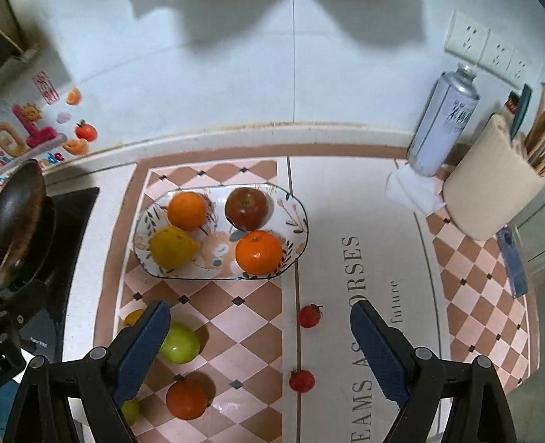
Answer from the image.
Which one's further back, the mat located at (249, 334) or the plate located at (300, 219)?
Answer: the plate
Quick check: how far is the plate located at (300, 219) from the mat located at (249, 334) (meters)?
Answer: about 0.18m
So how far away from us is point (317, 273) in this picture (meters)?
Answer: about 0.35m
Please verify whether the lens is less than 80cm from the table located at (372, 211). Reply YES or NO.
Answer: YES
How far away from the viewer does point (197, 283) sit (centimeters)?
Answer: about 35cm
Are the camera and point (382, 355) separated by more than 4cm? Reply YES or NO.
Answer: YES
